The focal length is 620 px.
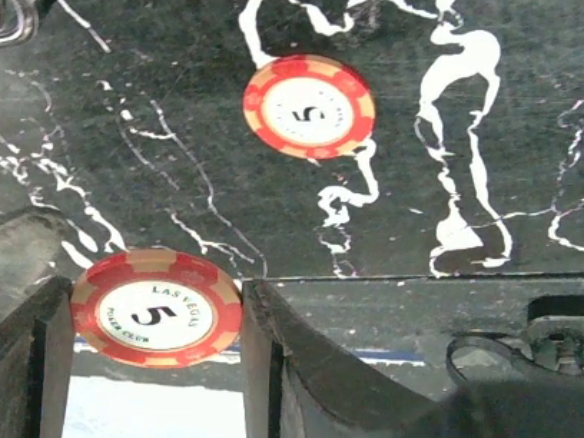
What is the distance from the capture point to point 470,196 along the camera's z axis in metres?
0.214

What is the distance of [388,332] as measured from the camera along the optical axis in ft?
0.994

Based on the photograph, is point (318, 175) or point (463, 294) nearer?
point (318, 175)

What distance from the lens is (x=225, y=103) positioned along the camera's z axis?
7.86 inches

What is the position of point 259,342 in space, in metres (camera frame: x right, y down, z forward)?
(-0.006, 0.023, 0.115)

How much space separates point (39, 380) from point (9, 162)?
17.0cm

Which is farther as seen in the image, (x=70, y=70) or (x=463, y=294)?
(x=463, y=294)

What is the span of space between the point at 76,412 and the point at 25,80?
0.401 metres

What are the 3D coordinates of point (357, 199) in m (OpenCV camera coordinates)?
(0.022, -0.007, 0.226)

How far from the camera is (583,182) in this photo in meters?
0.201

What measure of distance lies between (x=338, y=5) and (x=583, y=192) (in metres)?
0.097

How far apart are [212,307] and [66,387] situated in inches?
1.49

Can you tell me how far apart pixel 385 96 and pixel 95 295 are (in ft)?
0.333

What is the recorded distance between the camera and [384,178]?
21.5 cm

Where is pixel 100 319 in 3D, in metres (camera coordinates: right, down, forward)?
(-0.046, 0.024, 0.144)

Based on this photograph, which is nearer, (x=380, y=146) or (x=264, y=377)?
(x=264, y=377)

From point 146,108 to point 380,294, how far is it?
0.131 m

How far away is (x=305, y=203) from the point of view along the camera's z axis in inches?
9.20

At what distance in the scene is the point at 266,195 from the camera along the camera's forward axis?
234mm

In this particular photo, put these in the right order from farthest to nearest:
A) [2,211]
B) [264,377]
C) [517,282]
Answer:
[2,211] > [517,282] > [264,377]

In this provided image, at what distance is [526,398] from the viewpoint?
0.123ft

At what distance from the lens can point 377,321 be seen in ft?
0.969

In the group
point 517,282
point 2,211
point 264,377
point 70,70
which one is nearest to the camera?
point 264,377
